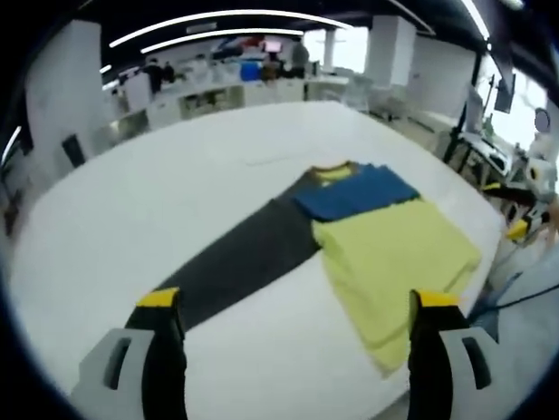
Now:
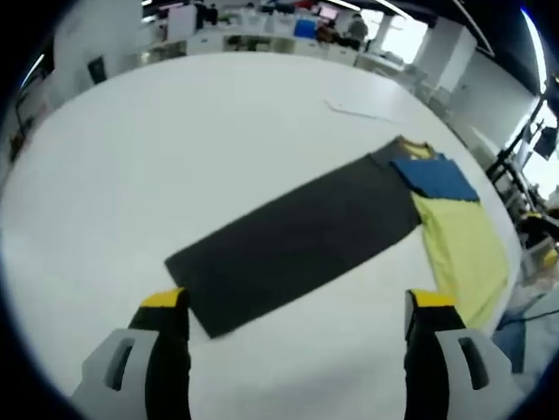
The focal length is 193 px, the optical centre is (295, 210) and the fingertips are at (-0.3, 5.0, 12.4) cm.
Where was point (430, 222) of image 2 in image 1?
[330, 245]
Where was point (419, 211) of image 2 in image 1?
[317, 238]
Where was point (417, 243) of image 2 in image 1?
[314, 268]
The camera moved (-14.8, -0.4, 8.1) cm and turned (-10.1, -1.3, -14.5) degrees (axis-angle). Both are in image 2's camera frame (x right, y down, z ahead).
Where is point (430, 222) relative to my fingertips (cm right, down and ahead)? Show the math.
Match in image 1: (330, 245)
Lens distortion: too large to triangulate
Estimated depth ~ 23.9 cm
Right of the camera ~ 20.5 cm
Down from the camera ~ 1.8 cm
Offset = (right, down, depth) - fingertips = (20.5, 1.8, 23.9) - (-0.3, 5.0, 12.4) = (20.8, -3.2, 11.5) cm
Between the fingers? no
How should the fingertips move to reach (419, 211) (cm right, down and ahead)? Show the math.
Match in image 1: (317, 238)
Lens distortion: too large to triangulate
Estimated depth ~ 24.8 cm
Right of the camera ~ 18.9 cm
Down from the camera ~ 0.2 cm
Offset = (right, down, depth) - fingertips = (18.9, 0.2, 24.8) - (-0.3, 5.0, 12.4) = (19.2, -4.8, 12.4) cm
Between the fingers? no
